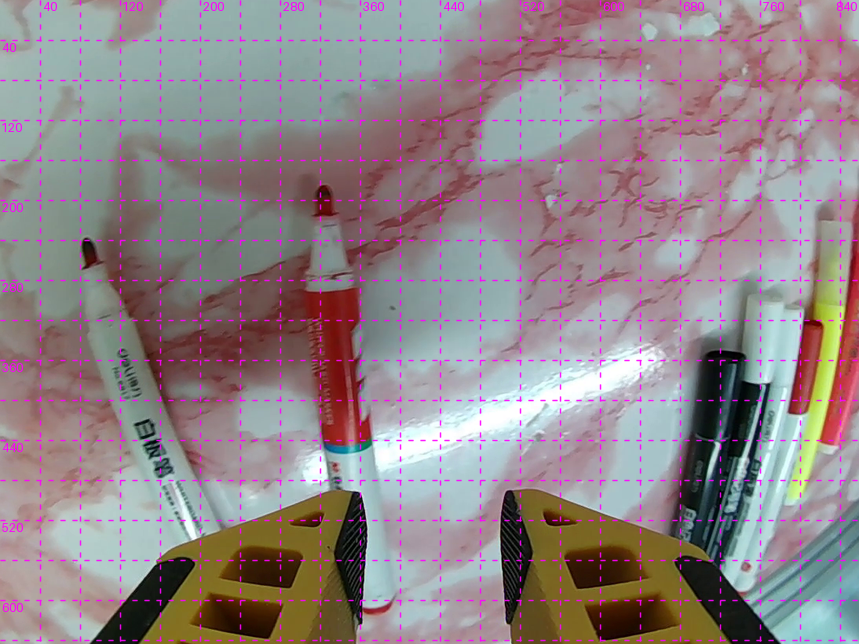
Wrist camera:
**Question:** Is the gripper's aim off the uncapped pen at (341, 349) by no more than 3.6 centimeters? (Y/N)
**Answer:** Y.

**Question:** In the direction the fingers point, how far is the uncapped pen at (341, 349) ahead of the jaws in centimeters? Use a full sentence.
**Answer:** For the fingertips to be even with the uncapped pen at (341, 349), the arm must advance 4.8 centimeters.

